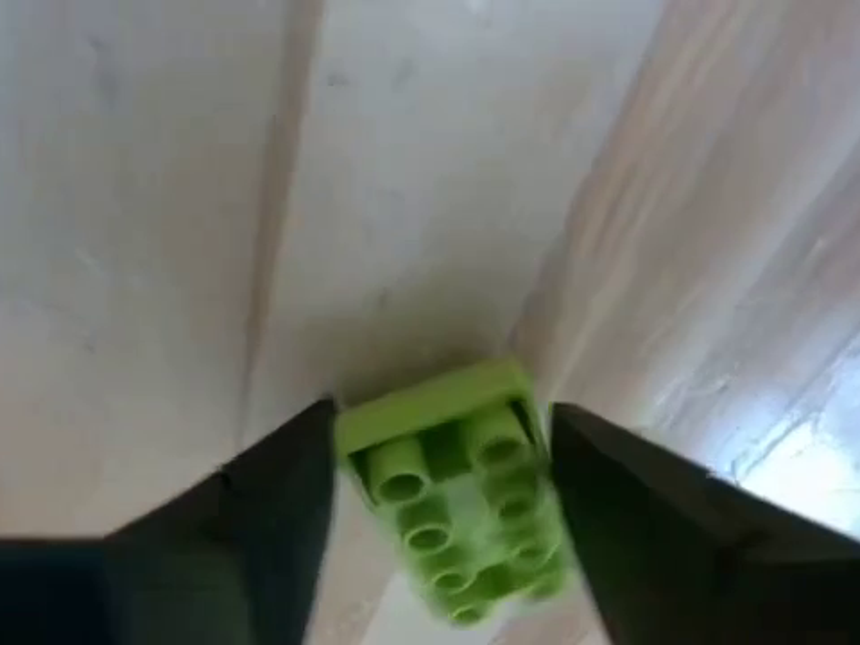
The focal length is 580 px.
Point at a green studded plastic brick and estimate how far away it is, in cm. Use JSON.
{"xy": [445, 457], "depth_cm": 9.4}
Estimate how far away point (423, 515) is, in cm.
9.6
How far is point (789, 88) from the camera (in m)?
0.085
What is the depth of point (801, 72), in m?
0.084
